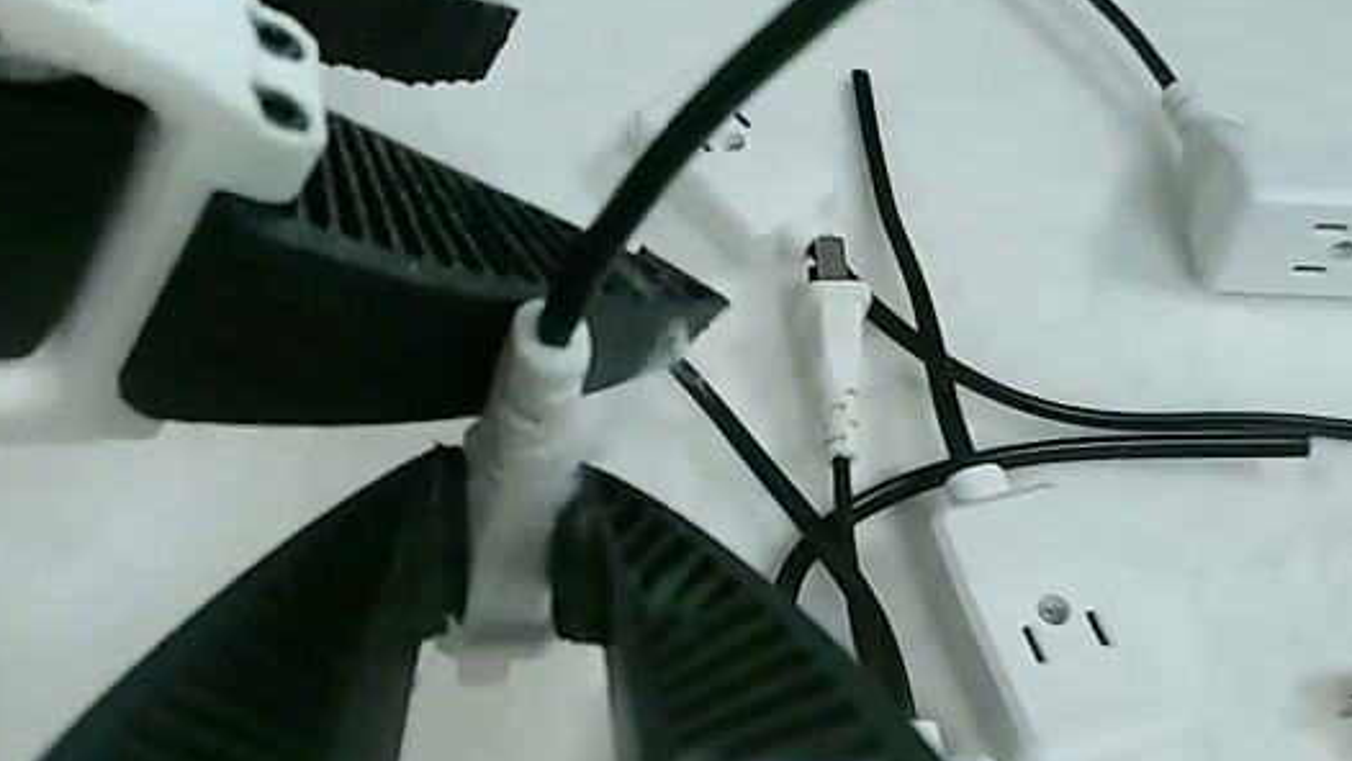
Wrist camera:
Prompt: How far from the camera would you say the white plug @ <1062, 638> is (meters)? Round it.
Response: Around 0.20 meters.

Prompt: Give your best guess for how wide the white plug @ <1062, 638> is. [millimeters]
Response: Probably around 39 millimeters.

